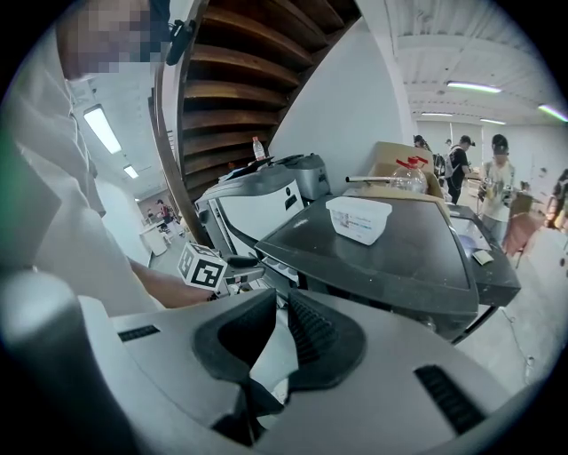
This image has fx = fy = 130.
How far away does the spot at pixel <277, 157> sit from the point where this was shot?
around 1816 mm
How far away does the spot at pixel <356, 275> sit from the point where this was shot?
around 249 mm
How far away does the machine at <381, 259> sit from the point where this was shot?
around 264 mm
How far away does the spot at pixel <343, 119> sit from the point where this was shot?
around 1118 mm
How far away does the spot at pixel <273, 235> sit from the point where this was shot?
around 492 mm
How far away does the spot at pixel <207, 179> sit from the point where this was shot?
around 1568 mm
